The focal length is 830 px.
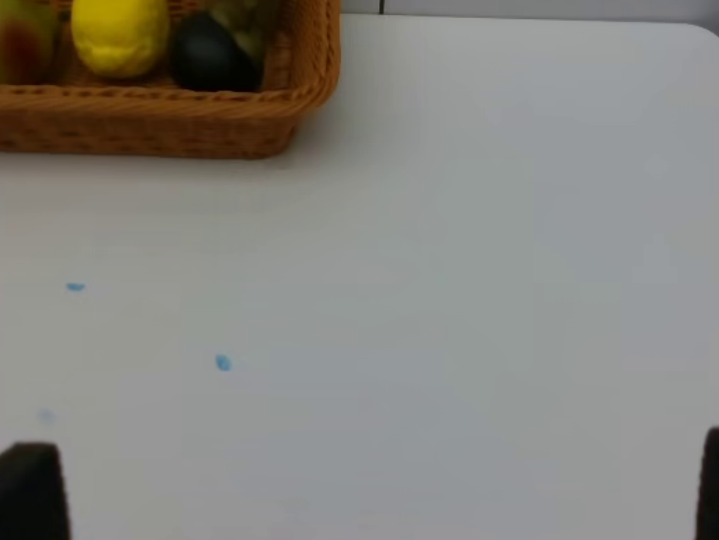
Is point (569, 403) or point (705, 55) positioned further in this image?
point (705, 55)

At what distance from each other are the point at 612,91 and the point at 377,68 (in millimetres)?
173

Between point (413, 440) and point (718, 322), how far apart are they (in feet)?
0.632

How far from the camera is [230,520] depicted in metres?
0.383

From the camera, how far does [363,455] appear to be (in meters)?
0.408

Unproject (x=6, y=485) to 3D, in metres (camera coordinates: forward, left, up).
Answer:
(0.102, 0.043, -0.026)

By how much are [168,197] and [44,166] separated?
0.085m

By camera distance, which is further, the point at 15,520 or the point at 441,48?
the point at 441,48

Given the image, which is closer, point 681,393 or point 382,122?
point 681,393

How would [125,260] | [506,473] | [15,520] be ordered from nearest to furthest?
[15,520], [506,473], [125,260]

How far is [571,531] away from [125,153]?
0.351 m

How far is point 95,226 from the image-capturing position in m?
0.500

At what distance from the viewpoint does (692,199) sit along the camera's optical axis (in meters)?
0.536

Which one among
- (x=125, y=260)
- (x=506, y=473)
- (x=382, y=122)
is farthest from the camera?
(x=382, y=122)

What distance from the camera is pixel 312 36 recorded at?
56.0cm

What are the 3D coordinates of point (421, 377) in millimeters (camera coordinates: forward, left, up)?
(439, -33, -57)

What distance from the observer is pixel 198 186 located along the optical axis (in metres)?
0.527

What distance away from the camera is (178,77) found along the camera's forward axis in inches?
21.40

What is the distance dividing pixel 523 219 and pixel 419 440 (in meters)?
0.173

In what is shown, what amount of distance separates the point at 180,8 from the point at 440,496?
42.4 cm

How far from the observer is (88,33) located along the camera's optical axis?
53.8 cm

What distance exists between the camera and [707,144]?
573mm

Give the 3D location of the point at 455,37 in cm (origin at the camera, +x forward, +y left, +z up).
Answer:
(64.7, -7.5, 18.1)
